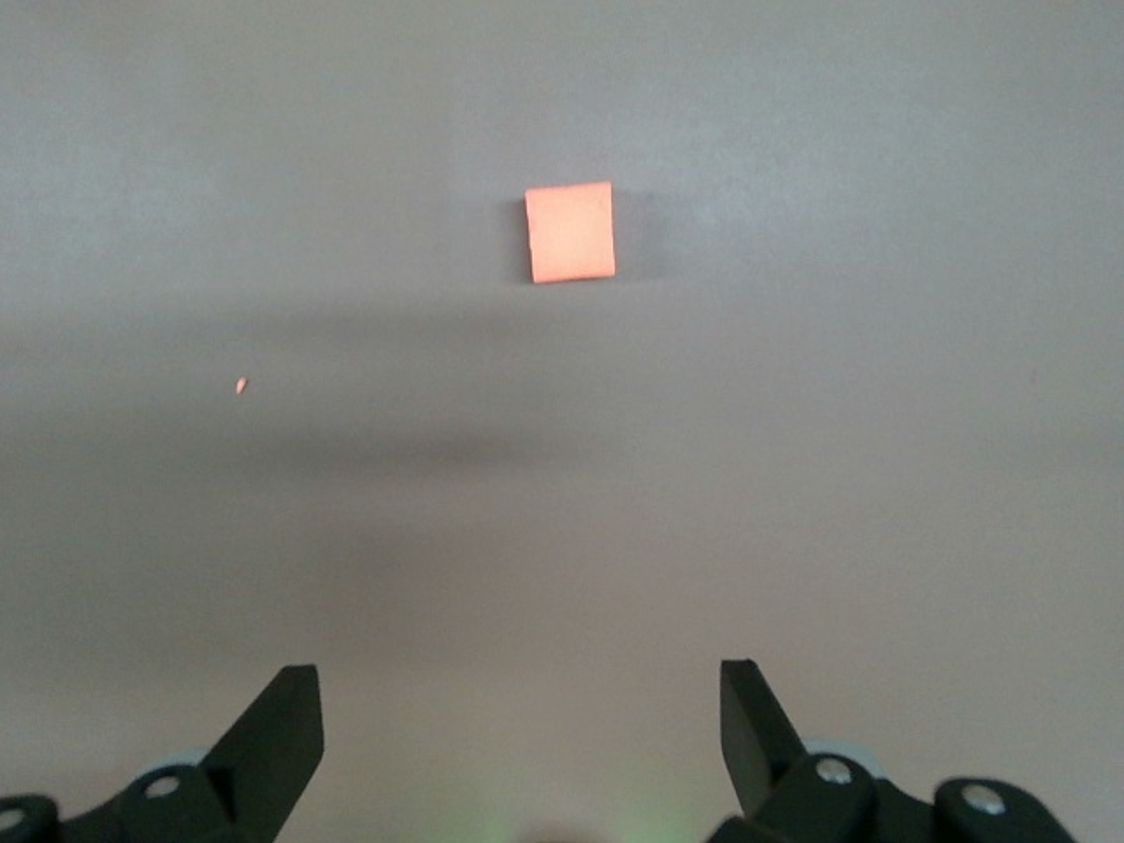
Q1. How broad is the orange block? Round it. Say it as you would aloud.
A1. Six centimetres

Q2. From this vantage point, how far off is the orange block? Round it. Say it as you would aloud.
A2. Forty-seven centimetres

